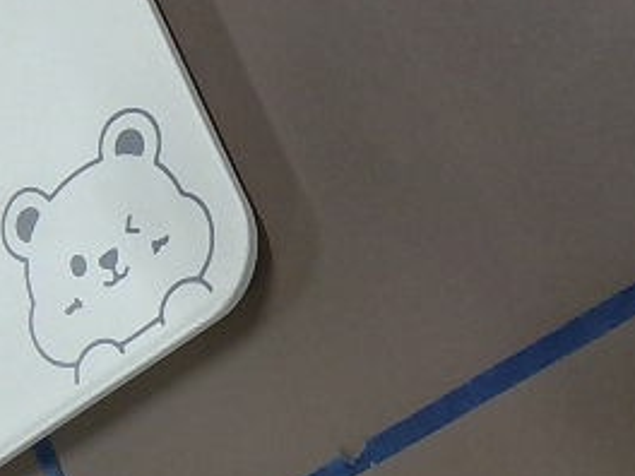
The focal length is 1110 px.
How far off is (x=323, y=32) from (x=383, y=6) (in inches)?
1.06

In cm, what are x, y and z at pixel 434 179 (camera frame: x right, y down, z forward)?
(4.3, -2.2, 40.6)

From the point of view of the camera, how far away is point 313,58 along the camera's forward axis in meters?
0.437

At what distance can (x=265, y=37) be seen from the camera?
0.450 meters

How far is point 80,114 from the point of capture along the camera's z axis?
1.614 ft

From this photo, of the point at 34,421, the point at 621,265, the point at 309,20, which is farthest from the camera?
the point at 34,421

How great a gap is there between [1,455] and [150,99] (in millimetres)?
163

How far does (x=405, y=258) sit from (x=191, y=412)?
11.2cm

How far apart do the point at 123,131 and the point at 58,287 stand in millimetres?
72

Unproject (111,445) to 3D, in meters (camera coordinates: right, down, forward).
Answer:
(-0.085, 0.086, 0.468)

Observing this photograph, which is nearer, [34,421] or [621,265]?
[621,265]

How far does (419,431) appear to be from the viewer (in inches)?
15.67

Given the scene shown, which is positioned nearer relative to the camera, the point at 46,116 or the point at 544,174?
the point at 544,174

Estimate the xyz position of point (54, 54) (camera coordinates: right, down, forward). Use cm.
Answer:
(-11.2, -7.9, 50.2)

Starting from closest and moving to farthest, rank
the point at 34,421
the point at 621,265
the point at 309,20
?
the point at 621,265 → the point at 309,20 → the point at 34,421

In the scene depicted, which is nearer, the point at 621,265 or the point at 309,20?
the point at 621,265

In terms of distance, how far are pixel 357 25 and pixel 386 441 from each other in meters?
0.157

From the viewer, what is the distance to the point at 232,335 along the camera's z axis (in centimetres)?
44.4

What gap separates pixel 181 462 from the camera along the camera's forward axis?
45.0 centimetres

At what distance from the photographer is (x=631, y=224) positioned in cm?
36.6

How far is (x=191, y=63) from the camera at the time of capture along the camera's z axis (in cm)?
46.7

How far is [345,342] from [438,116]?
3.58 inches

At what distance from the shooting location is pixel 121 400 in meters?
0.468
